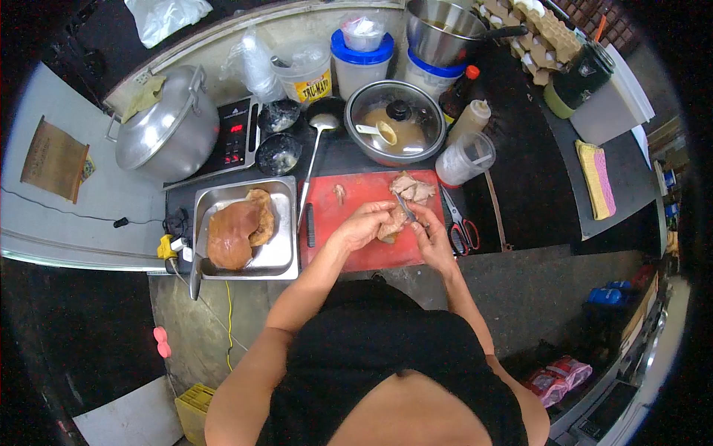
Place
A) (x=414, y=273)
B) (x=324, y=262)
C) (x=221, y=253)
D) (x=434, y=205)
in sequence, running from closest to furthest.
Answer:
(x=324, y=262) → (x=221, y=253) → (x=434, y=205) → (x=414, y=273)

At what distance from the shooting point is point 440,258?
1.212 feet

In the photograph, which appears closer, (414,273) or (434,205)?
(434,205)

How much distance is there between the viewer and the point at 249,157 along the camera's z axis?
0.596 m

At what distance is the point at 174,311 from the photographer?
133.1 cm

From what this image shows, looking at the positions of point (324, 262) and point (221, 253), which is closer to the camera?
point (324, 262)

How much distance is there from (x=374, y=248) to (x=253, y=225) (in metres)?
0.320

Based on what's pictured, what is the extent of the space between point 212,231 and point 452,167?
63.6 cm

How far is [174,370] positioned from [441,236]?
2227 mm

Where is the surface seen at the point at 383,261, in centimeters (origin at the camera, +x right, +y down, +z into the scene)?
(8.8, 8.3, 58.1)

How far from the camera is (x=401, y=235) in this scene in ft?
2.025

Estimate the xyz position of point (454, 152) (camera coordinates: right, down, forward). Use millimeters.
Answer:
(249, -181, 478)

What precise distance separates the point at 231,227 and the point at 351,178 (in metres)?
0.344

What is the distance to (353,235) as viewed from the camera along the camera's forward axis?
0.378 metres

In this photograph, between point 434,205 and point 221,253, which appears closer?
point 221,253

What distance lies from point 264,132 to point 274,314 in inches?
21.56

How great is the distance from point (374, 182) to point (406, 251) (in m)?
0.207

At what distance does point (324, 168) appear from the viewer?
2.088 ft

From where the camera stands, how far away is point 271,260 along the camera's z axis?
591mm

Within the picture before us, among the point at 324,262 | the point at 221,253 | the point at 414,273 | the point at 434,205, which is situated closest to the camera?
the point at 324,262

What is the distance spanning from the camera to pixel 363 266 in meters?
0.577

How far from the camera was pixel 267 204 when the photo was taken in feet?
1.938

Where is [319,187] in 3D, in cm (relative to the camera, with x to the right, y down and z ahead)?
(-8.0, -11.4, 61.1)
